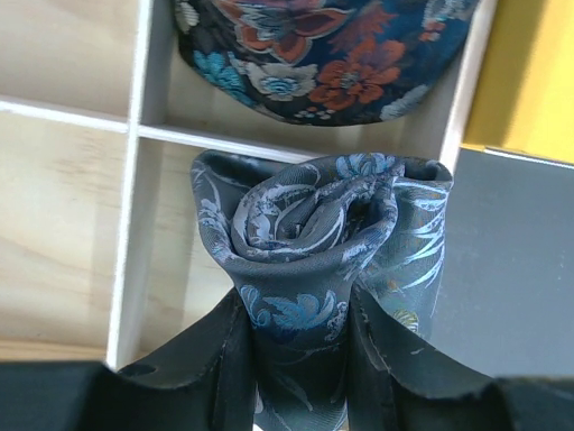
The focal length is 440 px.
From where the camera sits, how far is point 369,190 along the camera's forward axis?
122 millimetres

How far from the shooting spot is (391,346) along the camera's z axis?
3.39 inches

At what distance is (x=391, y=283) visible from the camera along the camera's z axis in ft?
0.442

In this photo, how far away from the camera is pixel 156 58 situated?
0.159m

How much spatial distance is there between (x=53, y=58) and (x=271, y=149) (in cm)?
10.6

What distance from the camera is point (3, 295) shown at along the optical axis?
7.95 inches

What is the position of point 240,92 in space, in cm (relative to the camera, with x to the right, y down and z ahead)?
(-1.8, -4.7, 16.9)

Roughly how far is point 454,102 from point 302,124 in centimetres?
5.6

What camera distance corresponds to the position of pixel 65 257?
0.659 feet

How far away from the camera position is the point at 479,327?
0.229m

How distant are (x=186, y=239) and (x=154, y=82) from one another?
0.073m

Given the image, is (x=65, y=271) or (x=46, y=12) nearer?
(x=46, y=12)

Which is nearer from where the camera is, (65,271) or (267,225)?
(267,225)

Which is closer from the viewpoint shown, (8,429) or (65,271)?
(8,429)

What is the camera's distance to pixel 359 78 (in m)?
0.148

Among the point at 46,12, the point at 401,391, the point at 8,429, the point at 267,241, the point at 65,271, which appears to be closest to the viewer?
the point at 8,429

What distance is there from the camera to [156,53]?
158mm

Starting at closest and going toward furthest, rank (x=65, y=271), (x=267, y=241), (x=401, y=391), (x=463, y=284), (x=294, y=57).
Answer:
1. (x=401, y=391)
2. (x=267, y=241)
3. (x=294, y=57)
4. (x=65, y=271)
5. (x=463, y=284)

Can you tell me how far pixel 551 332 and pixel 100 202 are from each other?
0.242 metres

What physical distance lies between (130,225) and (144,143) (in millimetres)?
30

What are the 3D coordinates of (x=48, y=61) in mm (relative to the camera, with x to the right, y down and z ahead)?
(-99, -64, 185)

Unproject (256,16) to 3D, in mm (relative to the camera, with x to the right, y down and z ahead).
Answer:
(-8, -51, 114)

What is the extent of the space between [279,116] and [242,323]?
3.59 inches
